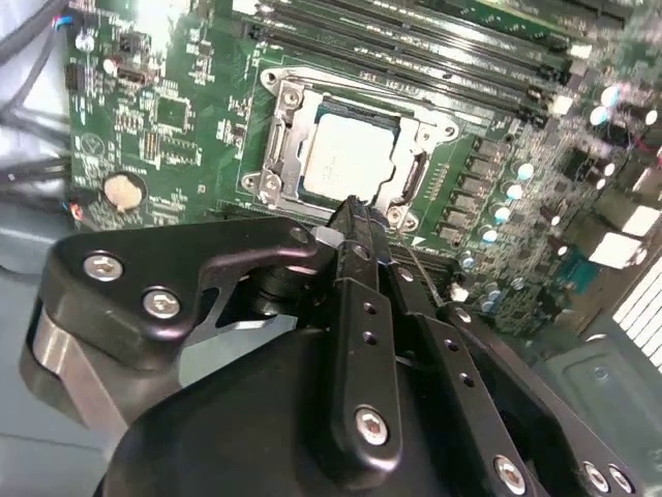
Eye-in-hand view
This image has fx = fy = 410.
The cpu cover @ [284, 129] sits 205 mm from the camera.
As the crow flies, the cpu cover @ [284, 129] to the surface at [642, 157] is 186 mm.
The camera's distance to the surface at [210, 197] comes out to 231 mm.
